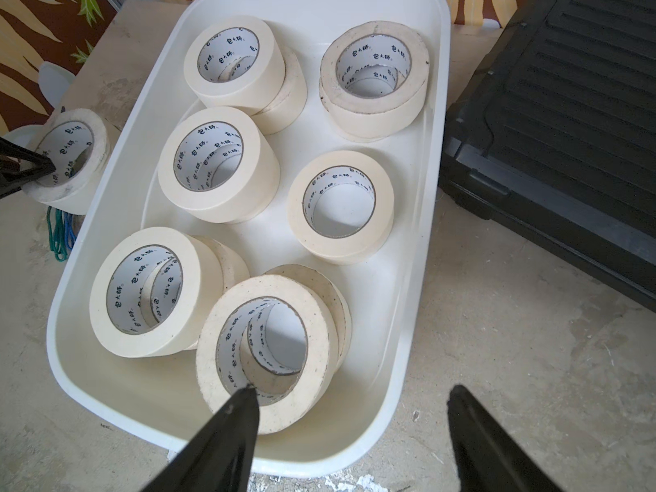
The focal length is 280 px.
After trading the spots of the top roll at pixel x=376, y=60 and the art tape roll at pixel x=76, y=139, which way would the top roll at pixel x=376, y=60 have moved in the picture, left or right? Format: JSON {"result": "left"}
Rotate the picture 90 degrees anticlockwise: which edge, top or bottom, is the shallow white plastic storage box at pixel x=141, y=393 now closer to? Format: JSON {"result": "bottom"}
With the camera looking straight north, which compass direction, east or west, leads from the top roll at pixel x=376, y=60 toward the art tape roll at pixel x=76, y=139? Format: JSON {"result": "west"}
